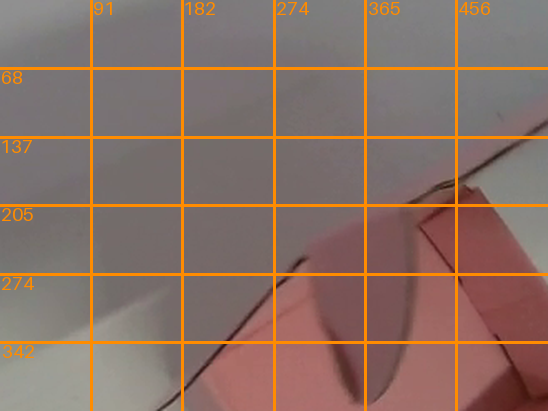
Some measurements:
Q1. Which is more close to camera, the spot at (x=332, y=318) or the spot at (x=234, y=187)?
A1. The spot at (x=332, y=318)

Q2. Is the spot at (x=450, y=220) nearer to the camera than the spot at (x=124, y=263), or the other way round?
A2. The spot at (x=124, y=263)

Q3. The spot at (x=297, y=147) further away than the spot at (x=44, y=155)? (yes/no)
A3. Yes

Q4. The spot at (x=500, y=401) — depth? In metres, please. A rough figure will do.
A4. Approximately 0.31 meters

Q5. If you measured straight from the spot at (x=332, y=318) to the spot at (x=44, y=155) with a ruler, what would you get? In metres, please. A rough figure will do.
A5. Approximately 0.19 meters

